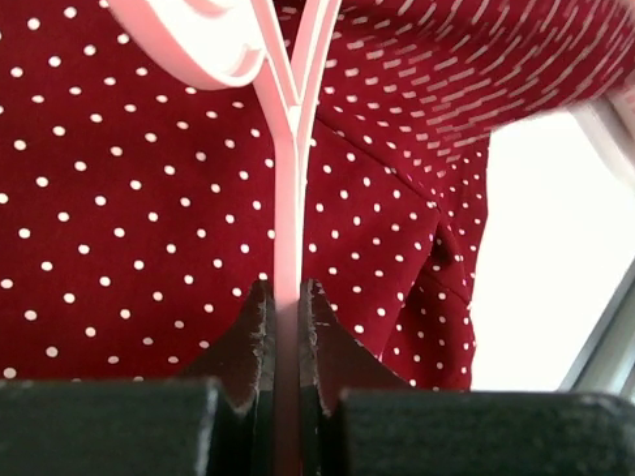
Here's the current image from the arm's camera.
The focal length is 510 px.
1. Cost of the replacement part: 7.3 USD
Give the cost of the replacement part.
The replacement part costs 7.3 USD.
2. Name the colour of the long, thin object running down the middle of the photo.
The long, thin object is pink.
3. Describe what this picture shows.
A close-up view from a gripper shows dark red fabric with white polka dots, a pink plastic-looking piece in front of it, and dark gripper parts at the bottom edge.
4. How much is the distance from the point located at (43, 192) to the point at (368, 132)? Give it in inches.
5.9 in
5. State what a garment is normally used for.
Being worn on the body
